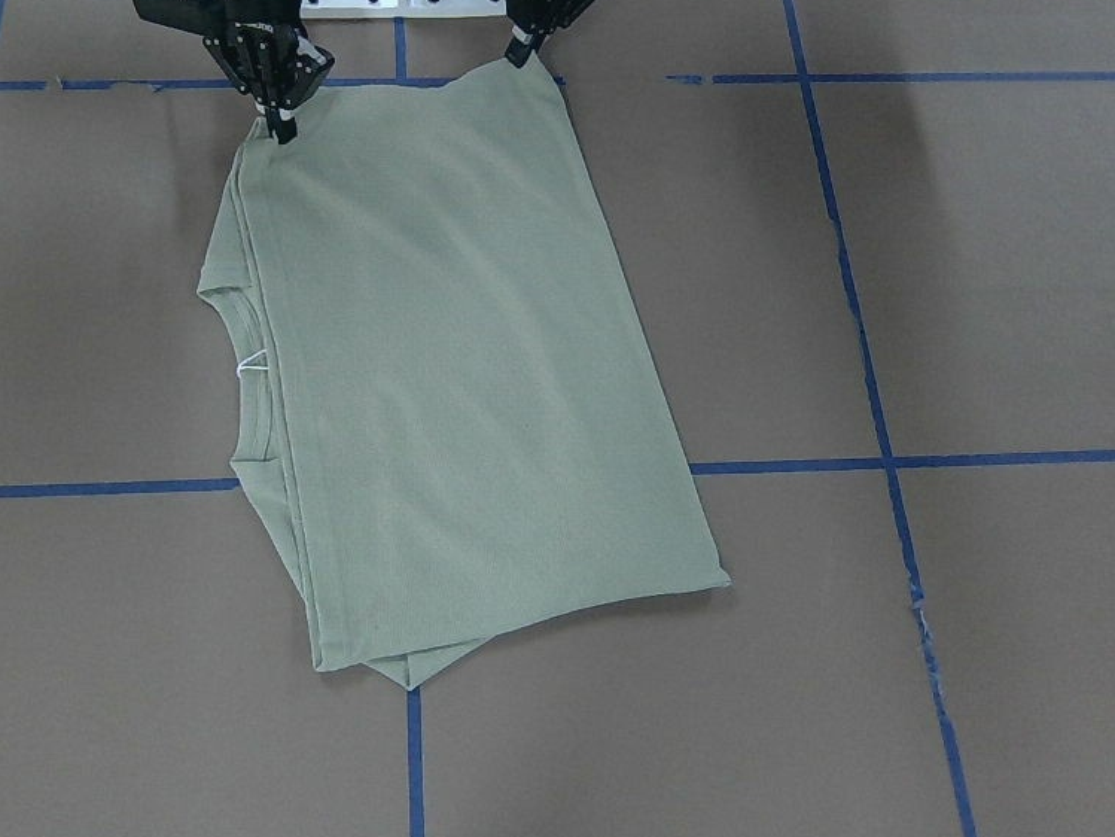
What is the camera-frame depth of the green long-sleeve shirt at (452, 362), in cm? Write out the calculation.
True size: about 33.1 cm
Edge pixels: (268, 422), (636, 302)
Size in the image = sqrt((636 - 268)^2 + (422 - 302)^2) = 387 px
Focal length: about 1030 px
Distance = focal length * true size / size in the image = 1030 * 33.1 / 387 = 88.1 cm
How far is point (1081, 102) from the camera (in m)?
1.022
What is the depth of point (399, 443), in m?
0.836
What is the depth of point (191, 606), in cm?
78.4
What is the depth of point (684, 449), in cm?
85.2
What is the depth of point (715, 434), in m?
0.859
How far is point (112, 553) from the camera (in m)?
0.798
